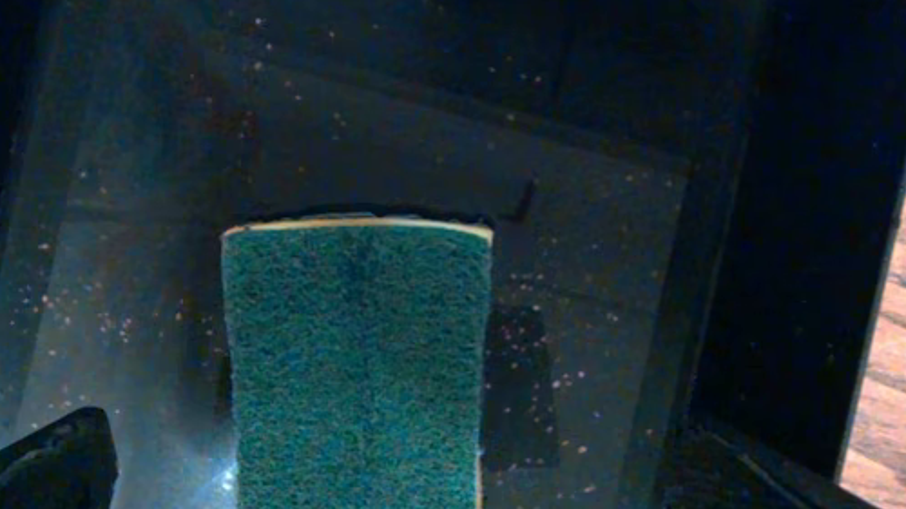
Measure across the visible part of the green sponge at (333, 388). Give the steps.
Real size ≈ 4.9 cm
Endpoints: (233, 389), (480, 387)
Apparent size = √((480 − 233)² + (389 − 387)²) = 247 px
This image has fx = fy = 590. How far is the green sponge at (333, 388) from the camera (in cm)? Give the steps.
Depth = focal length × real size / apparent size = 590 × 4.9 / 247 = 11.7 cm
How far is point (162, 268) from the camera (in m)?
0.141
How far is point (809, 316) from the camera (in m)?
0.116
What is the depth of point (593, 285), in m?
0.144
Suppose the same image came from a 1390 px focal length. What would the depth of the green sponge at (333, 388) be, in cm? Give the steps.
Depth = focal length × real size / apparent size = 1390 × 4.9 / 247 = 27.6 cm
